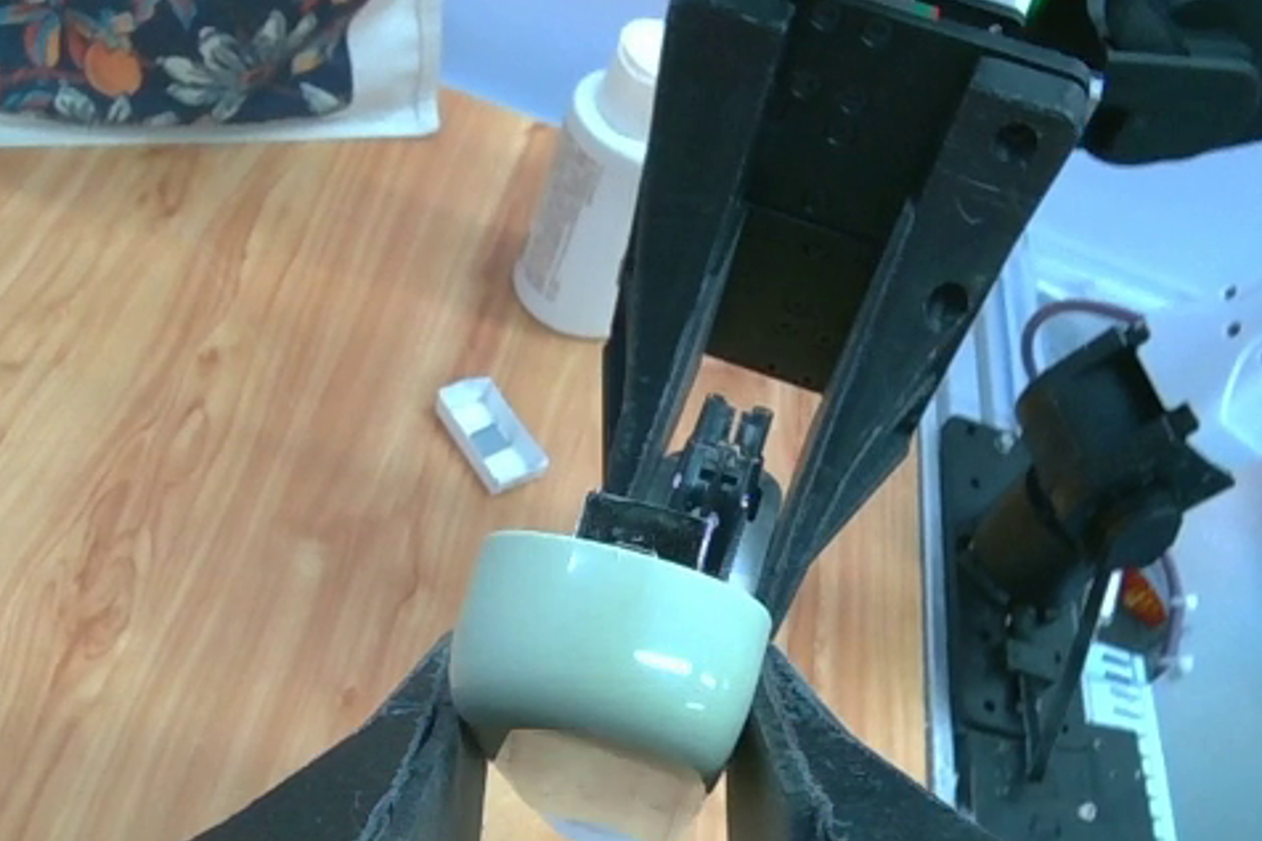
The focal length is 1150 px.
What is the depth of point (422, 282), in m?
0.602
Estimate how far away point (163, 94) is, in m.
0.557
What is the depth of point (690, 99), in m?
0.218
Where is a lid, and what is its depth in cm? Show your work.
Location: (624, 91)
Endpoints: (620, 133), (638, 18)
Apparent size = sqrt((638 - 620)**2 + (133 - 18)**2) = 116 px
Real size ~ 5.0 cm
Distance from the camera = focal length * real size / apparent size = 1150 * 5.0 / 116 = 49.6 cm
